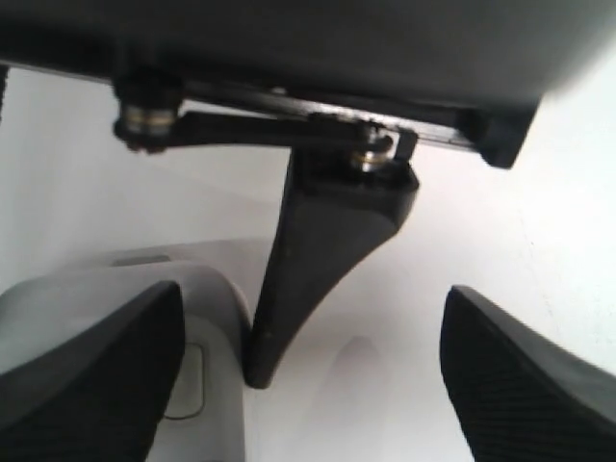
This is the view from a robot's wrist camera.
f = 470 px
closer one? pixel (125, 423) / the power strip at (217, 386)
Tell me briefly. Pixel (125, 423) is closer.
closer one? pixel (51, 384) / pixel (474, 271)
Tell me briefly. Pixel (51, 384) is closer.
closer one? pixel (558, 388) / pixel (589, 75)
Tell me briefly. Pixel (558, 388) is closer.
closer one? pixel (188, 362) / pixel (499, 359)
Tell me briefly. Pixel (499, 359) is closer.
How far is pixel (188, 362) to the power strip at (217, 386)? (Unit: mm) Tell me briefly. Just about 9 mm.
Measure pixel (51, 384) to pixel (125, 423), straight line. (Unit: mm) Tell me briefly. My estimate is 24 mm.
